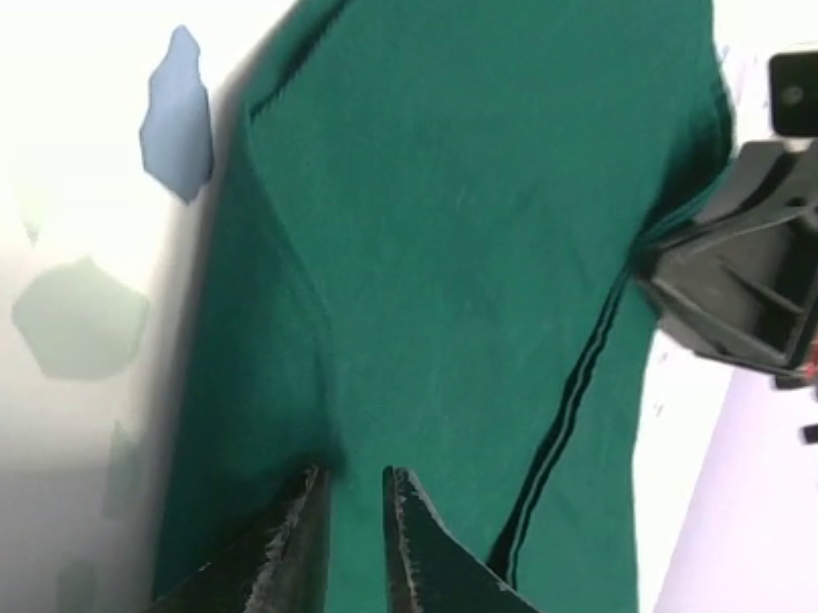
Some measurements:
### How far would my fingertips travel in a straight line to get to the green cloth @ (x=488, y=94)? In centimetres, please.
8.1cm

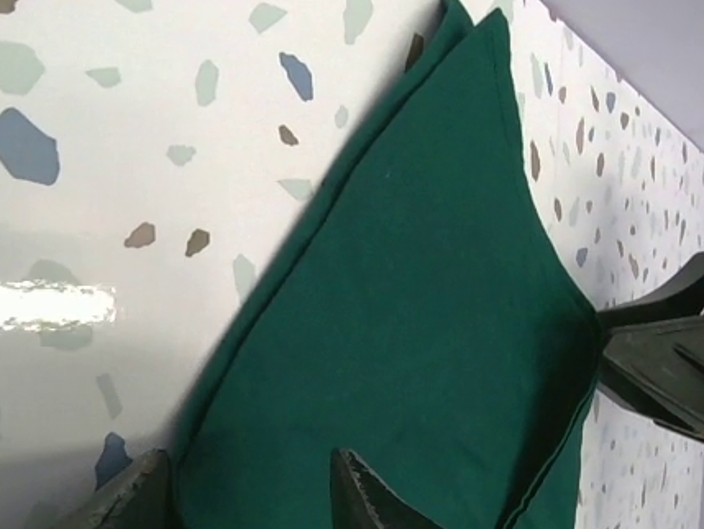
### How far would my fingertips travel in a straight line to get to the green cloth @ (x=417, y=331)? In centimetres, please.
10.3cm

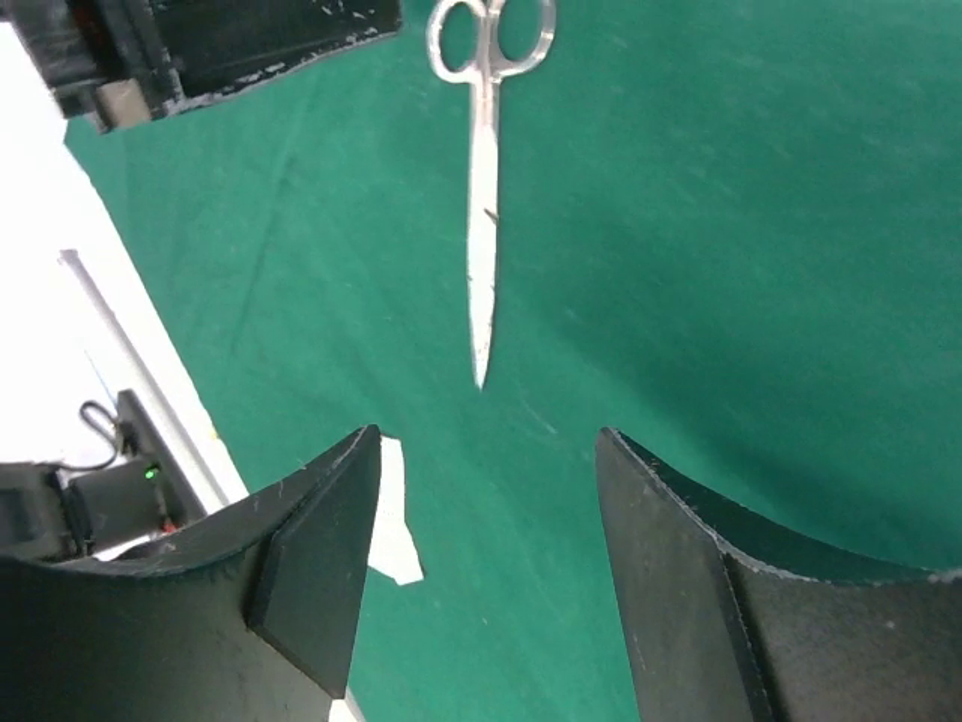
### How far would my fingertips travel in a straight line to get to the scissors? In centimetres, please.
12.6cm

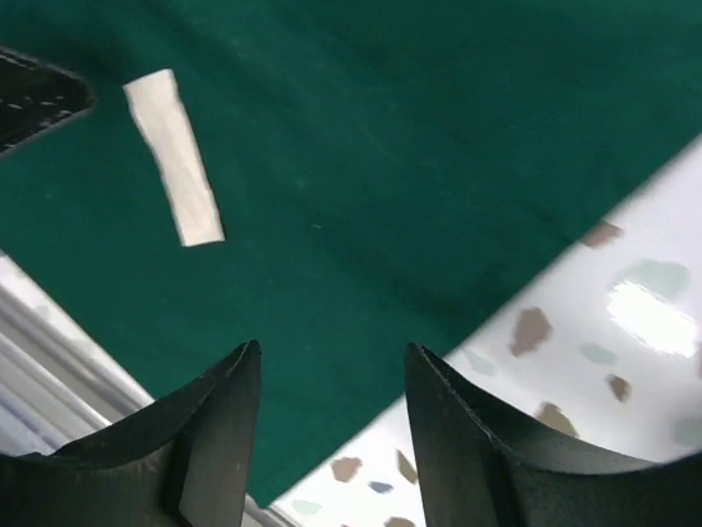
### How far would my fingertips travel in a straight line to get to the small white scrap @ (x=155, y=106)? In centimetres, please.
13.1cm

